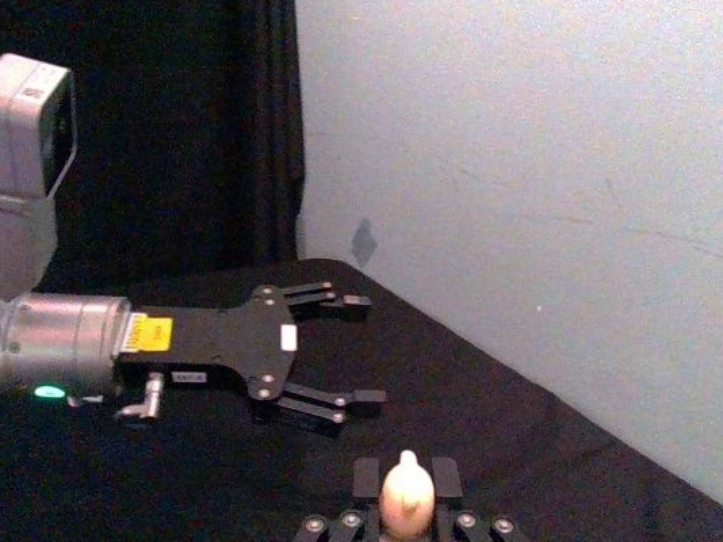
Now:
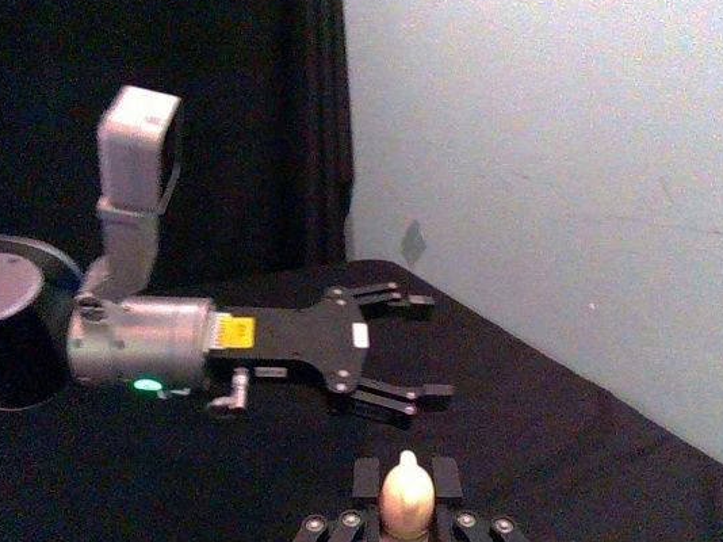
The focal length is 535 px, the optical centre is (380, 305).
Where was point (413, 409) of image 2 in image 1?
[342, 417]
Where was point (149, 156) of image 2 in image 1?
[29, 134]
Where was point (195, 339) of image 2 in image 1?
[103, 341]
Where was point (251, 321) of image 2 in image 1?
[168, 322]
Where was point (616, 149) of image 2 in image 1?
[563, 149]
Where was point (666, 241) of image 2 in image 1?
[612, 243]
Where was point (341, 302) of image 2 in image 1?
[270, 302]
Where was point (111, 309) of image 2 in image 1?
[2, 308]
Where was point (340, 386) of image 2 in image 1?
[263, 393]
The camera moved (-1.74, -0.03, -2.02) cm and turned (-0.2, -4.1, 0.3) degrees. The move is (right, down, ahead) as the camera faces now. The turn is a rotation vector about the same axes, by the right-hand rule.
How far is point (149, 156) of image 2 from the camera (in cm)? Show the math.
Same point in image 1: (29, 134)
Lens distortion: small
Without the rotation = (29, 134) rotated by (0.2, 4.1, -0.3) degrees = (80, 141)
Shift in x = 80 − 149 = -69 px
Pixels from centre = 80 − 380 = -300 px
Depth = (focal length × move right − pixels from centre × move ahead) ÷ shift = (535 × (-1.74) − (-300) × (-2.02)) ÷ (-69) = (-930.9 − 606) ÷ (-69) = -1536.9 ÷ (-69) = 22.3 cm
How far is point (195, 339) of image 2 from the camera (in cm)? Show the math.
Same point in image 1: (103, 341)
Lens distortion: small
Without the rotation = (103, 341) rotated by (0.2, 4.1, -0.3) degrees = (150, 339)
Shift in x = 150 − 195 = -45 px
Pixels from centre = 150 − 380 = -230 px
Depth = (focal length × move right − pixels from centre × move ahead) ÷ shift = (535 × (-1.74) − (-230) × (-2.02)) ÷ (-45) = (-930.9 − 464.6) ÷ (-45) = -1395.5 ÷ (-45) = 31.0 cm
